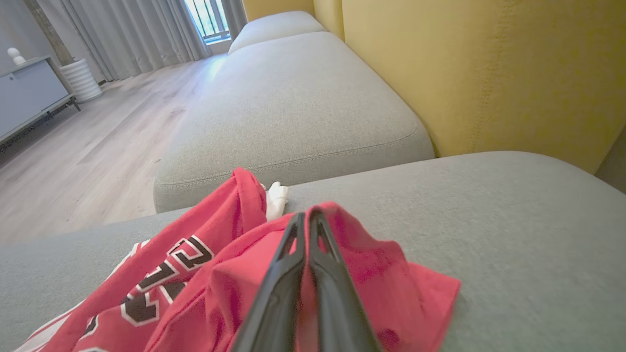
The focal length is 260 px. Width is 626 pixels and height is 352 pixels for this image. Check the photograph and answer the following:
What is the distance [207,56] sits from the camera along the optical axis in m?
3.23

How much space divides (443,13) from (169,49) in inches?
140.96

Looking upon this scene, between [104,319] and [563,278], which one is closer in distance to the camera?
[104,319]

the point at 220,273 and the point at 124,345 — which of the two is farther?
the point at 124,345

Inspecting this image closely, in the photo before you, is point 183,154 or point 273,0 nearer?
point 183,154

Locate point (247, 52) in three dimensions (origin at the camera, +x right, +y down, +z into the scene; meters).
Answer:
(-0.283, -0.531, 1.165)

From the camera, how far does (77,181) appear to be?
1279mm

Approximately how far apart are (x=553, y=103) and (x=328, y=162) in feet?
1.16

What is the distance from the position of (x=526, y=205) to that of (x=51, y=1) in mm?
4241

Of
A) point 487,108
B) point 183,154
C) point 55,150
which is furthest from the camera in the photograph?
point 55,150

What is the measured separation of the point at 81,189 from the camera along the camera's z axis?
1.21 meters

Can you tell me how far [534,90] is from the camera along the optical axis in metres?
0.39

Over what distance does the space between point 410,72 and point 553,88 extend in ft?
0.88

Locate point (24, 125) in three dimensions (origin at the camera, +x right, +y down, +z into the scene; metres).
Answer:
(-2.154, -0.389, 1.831)

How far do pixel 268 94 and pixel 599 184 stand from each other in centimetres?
61.3

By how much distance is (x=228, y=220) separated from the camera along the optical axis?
0.22 meters

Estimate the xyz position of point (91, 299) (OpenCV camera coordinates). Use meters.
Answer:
(-0.174, 0.096, 0.187)

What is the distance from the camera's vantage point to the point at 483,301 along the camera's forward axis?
0.621ft

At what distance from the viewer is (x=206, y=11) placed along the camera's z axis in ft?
10.32

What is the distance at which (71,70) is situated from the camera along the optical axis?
2.45 m

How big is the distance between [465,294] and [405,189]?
0.14m

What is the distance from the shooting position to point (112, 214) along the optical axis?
1008 millimetres

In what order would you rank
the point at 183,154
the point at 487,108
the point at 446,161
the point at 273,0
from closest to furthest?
the point at 446,161 → the point at 487,108 → the point at 183,154 → the point at 273,0
